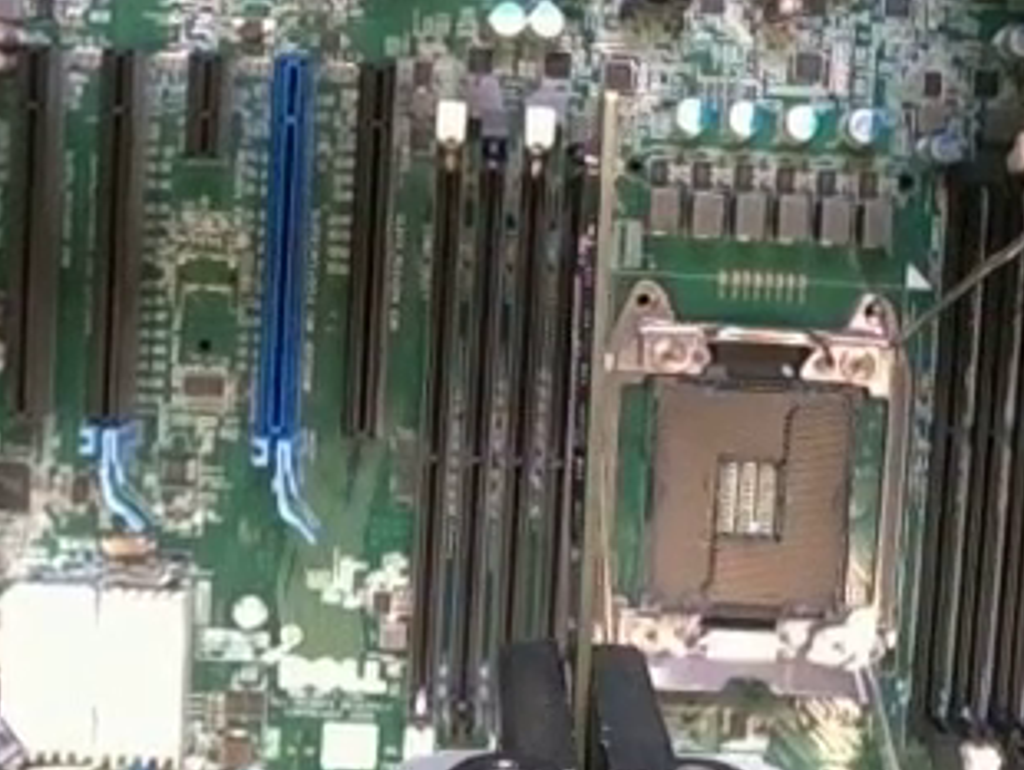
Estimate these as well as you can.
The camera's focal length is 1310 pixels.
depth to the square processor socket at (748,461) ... 0.317 metres
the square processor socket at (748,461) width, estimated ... 0.048 metres
